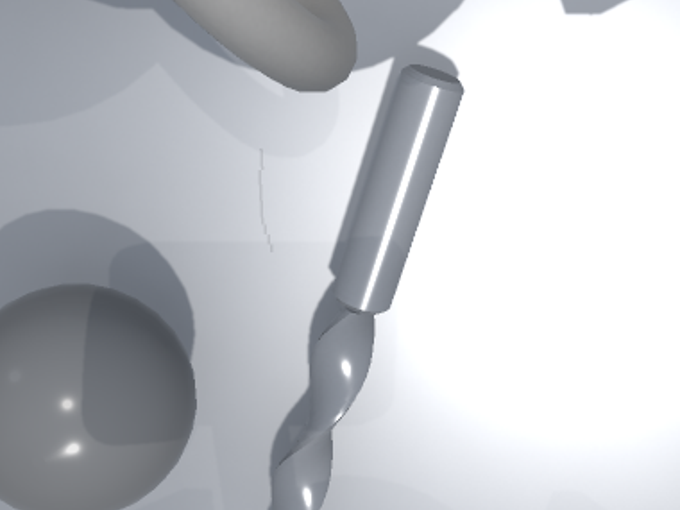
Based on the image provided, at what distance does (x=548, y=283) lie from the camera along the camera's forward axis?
8.25 inches

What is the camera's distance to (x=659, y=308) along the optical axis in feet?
0.688

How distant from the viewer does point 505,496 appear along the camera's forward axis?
227 mm

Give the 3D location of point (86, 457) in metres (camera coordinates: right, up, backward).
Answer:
(-0.042, -0.033, -0.182)

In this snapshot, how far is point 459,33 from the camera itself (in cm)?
19.4

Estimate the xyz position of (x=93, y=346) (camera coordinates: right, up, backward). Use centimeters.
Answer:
(-4.1, -1.5, -18.4)

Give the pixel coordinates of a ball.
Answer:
(72, 401)

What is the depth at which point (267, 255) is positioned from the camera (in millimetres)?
212

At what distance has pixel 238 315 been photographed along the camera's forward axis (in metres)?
0.217

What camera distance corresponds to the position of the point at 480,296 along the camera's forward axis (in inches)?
8.33

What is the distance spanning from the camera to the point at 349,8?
194 millimetres
